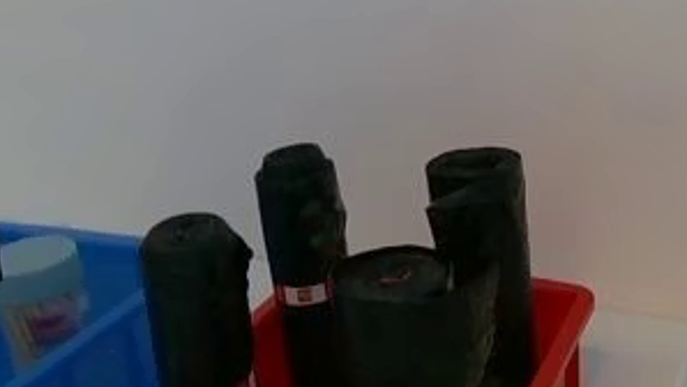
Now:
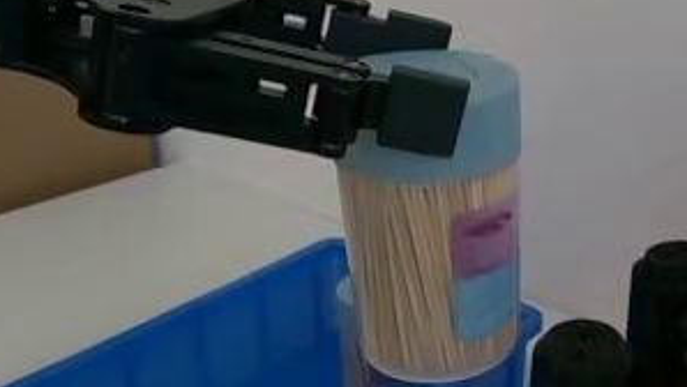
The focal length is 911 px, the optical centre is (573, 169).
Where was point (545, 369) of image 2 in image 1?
[151, 261]
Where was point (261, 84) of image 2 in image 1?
moved
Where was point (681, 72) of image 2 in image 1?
[309, 5]
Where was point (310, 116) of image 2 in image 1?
moved
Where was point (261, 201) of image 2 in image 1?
out of view
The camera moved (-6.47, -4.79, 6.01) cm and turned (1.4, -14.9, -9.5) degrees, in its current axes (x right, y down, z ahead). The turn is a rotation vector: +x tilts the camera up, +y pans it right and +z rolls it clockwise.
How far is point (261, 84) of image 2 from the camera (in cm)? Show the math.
Same point in image 1: it moved, so can't triangulate
Estimated depth ~ 18.7 cm
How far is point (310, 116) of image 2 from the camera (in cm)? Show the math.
Same point in image 1: it moved, so can't triangulate
Estimated depth ~ 19.1 cm
